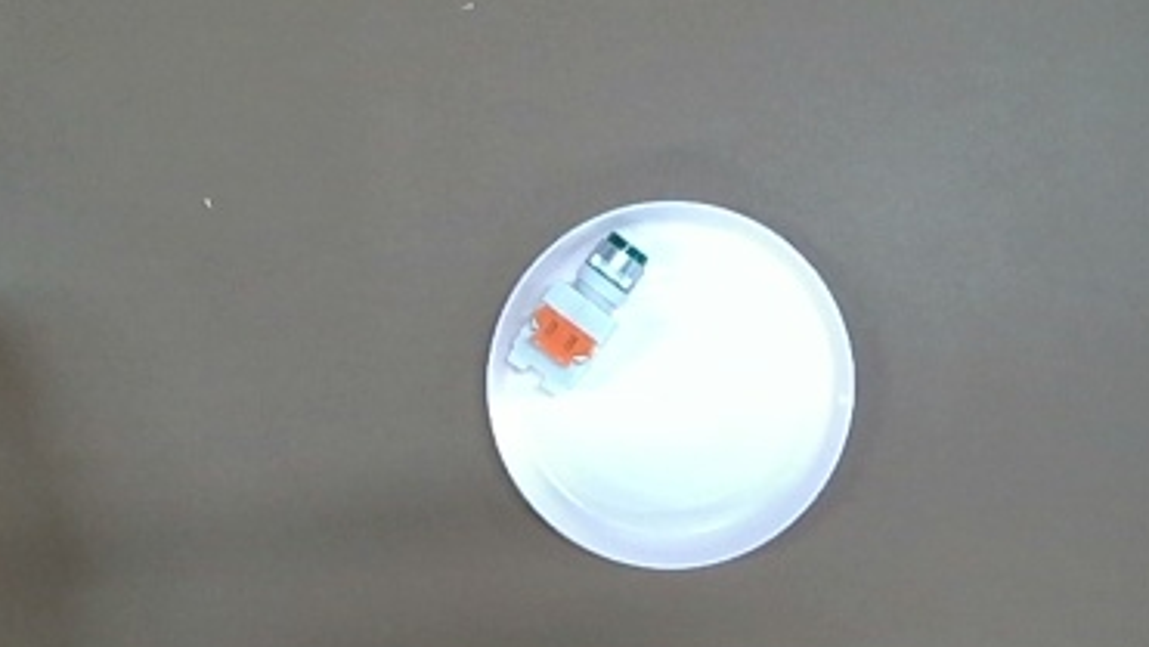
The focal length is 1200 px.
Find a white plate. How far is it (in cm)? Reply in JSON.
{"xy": [698, 434], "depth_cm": 61.9}
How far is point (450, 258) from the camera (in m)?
0.616
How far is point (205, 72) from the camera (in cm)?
61.0
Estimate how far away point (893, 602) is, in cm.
62.8
